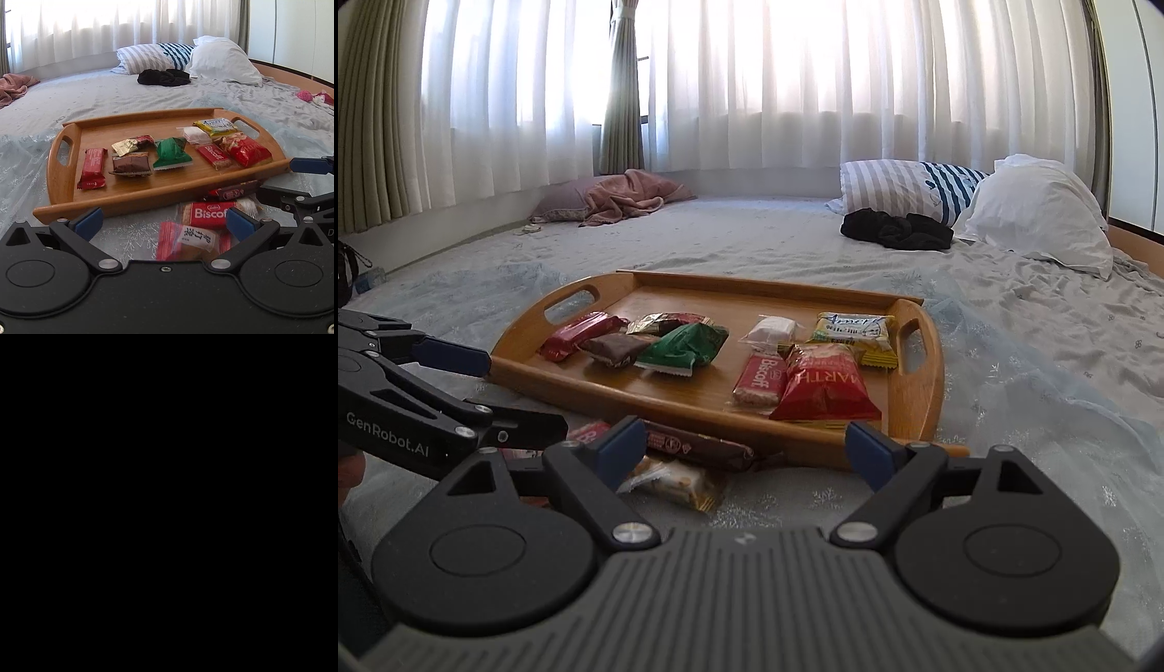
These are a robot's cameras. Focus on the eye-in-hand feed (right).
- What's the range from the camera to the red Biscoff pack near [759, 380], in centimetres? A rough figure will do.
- It's about 26 cm away.
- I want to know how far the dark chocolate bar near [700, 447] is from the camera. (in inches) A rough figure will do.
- The depth is 7 in.
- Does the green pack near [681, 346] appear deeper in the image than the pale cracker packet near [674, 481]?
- yep
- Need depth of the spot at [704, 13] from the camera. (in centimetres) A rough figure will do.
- Looks like 139 cm.
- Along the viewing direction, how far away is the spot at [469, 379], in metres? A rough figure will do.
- I'd estimate 0.28 m.
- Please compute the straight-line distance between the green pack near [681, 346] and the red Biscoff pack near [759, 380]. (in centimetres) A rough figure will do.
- They're about 6 cm apart.
